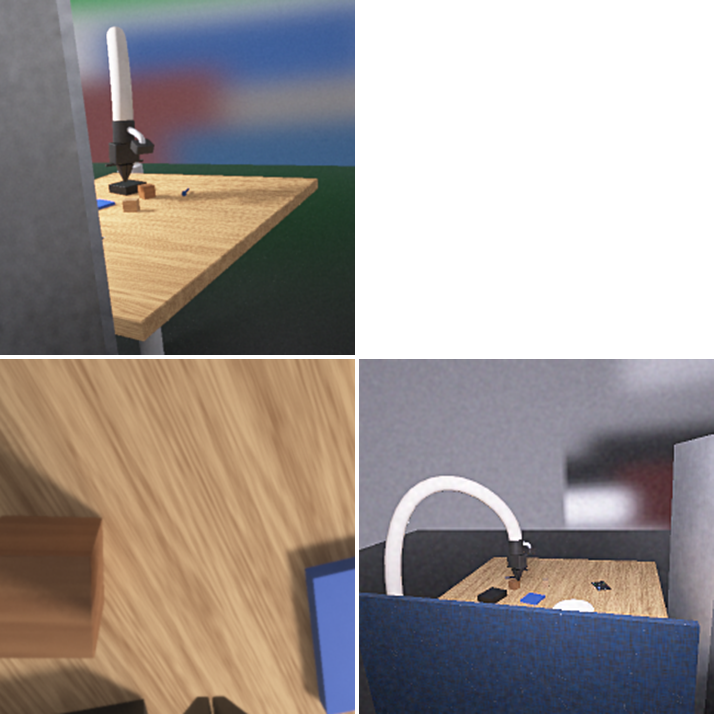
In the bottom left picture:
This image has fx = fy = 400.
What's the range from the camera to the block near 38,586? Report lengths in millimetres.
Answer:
114
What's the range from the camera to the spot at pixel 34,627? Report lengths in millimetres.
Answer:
118
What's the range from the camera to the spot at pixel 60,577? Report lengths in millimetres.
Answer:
113
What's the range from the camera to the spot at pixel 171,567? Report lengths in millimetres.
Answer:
153
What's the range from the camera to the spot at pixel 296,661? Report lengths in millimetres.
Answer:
174
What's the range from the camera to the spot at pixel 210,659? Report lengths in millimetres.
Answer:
170
